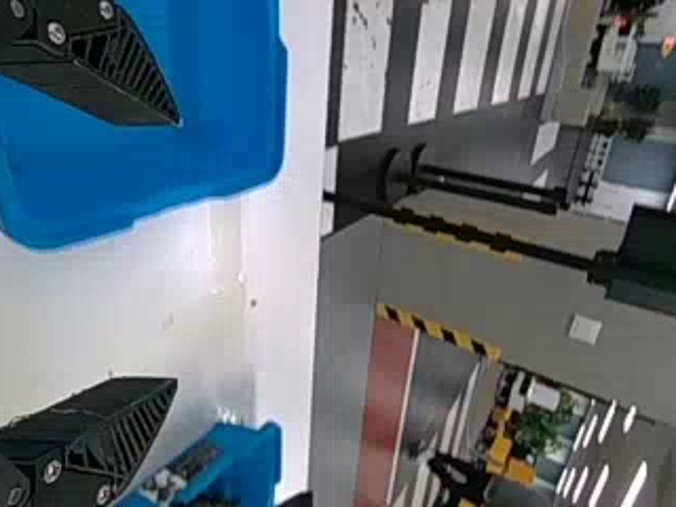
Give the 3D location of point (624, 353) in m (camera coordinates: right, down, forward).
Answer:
(1.388, 0.487, 2.186)

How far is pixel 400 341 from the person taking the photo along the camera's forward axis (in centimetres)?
358.0

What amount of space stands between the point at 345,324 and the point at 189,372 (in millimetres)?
2159

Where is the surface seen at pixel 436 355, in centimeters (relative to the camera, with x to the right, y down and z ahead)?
(100.7, 105.1, 467.1)

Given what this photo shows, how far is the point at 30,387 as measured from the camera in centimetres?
36.3

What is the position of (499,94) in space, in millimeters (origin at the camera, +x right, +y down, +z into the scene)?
(1432, -1415, 4011)

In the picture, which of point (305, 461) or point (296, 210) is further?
point (305, 461)

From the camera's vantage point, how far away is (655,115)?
1019.5cm

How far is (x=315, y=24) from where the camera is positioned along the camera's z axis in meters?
0.52

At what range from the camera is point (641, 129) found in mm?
10398

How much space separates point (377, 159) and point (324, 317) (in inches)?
34.63

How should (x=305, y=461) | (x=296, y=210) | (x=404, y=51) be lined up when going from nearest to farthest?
(x=296, y=210)
(x=305, y=461)
(x=404, y=51)

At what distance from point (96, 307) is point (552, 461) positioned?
10.94 m

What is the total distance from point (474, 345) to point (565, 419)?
8.33m

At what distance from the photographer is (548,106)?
20.055 feet

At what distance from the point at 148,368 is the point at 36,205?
0.760 ft

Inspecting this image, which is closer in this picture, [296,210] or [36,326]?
[36,326]

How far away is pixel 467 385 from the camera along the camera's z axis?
22.225ft

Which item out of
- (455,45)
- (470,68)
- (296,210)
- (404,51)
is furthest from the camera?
(470,68)

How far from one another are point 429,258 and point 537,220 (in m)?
0.66

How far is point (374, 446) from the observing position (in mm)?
3864

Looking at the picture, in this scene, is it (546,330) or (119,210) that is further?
(546,330)

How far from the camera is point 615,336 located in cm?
219.0
